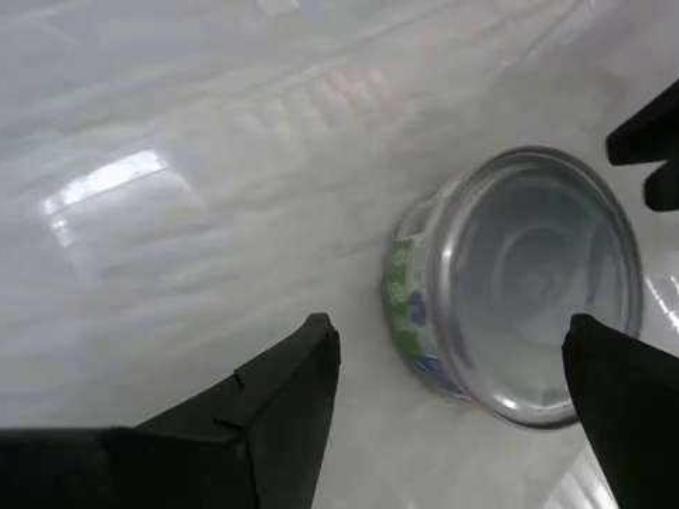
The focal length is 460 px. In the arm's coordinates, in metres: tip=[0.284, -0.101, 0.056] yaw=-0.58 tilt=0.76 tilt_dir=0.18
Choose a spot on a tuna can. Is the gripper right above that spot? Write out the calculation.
Tuna can: at (514, 256)
Where the gripper would land: (434, 338)
Offset right in the image ≈ 0.024 m
Offset up in the image ≈ 0.022 m
Image right, in the arm's axes = (cos(yaw), sin(yaw)) = (cos(-0.58), sin(-0.58)) = (0.836, -0.548)
Image up, in the arm's axes = (-sin(yaw), cos(yaw)) = (0.548, 0.836)
Move = offset right × image right + offset up × image up = 0.024 × (0.836, -0.548) + 0.022 × (0.548, 0.836) = (0.032, 0.005) m
Target = tip + move = (0.284, -0.101) + (0.032, 0.005) = (0.316, -0.096) m
Length of the move = √(0.032² + 0.005²) = 0.032 m
Lined up (within 0.02 m)? 0.032 ≥ 0.02, so no
